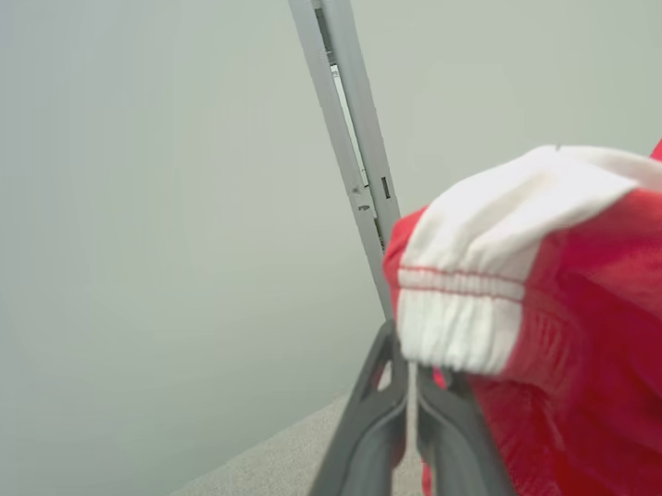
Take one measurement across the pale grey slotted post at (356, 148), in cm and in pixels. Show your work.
True size ≈ 7.6 cm
Edges: (335, 154), (382, 141)
Size in the image = √((382 - 335)² + (154 - 141)²) = 49 px
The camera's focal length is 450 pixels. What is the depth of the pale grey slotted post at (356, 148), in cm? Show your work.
Distance = focal length × true size / size in the image = 450 × 7.6 / 49 = 69.8 cm
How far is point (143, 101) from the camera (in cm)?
53.1
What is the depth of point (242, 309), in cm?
67.6
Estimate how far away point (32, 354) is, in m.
0.564
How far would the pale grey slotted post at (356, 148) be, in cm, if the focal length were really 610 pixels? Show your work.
Distance = focal length × true size / size in the image = 610 × 7.6 / 49 = 94.6 cm
